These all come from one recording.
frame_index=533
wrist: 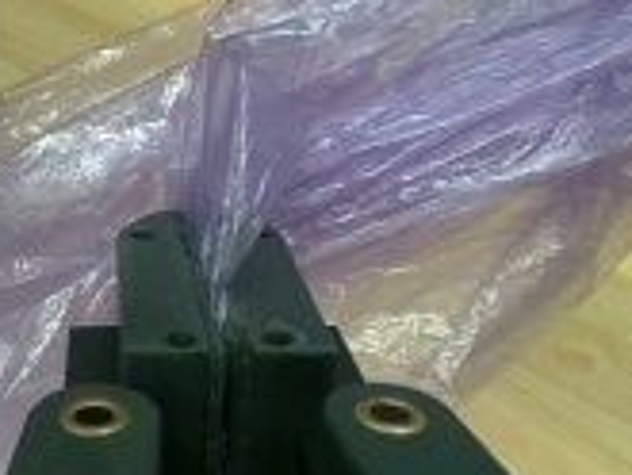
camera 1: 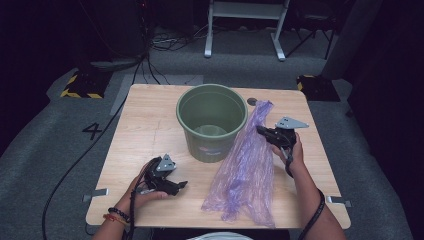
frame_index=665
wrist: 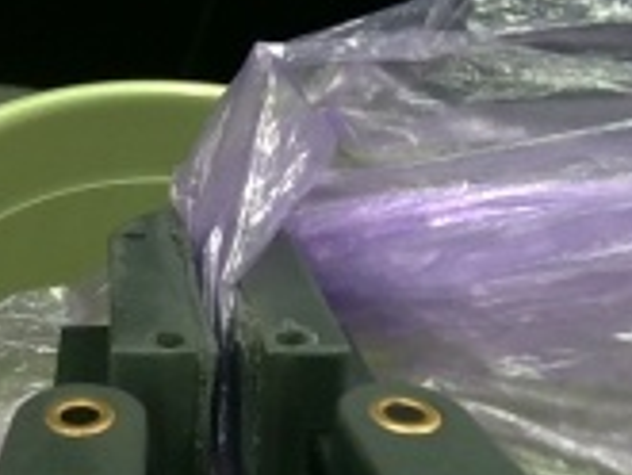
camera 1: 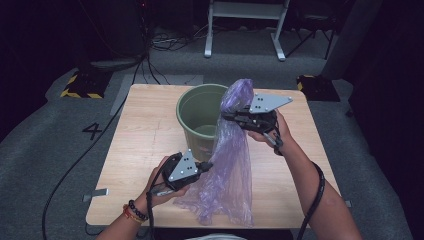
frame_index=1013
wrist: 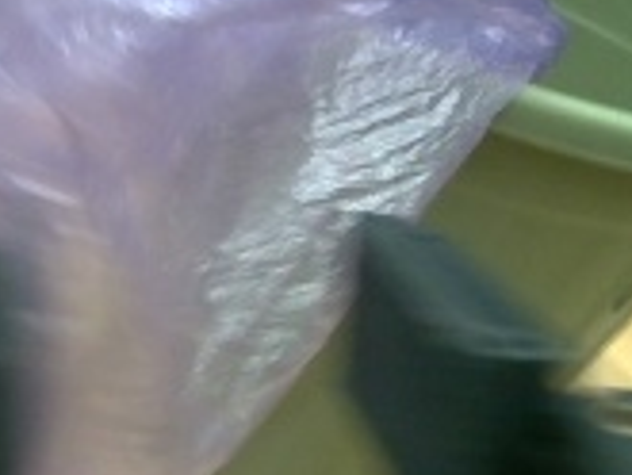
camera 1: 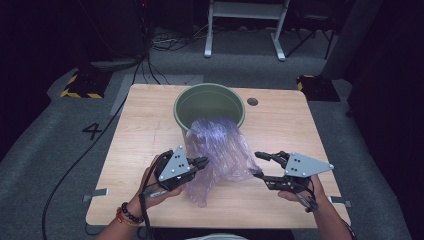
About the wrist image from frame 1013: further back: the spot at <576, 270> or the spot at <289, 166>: The spot at <576, 270>
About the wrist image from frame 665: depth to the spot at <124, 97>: 237 millimeters
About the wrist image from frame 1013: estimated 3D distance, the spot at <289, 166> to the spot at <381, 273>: 62 millimeters
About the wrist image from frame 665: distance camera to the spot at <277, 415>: 78 millimeters
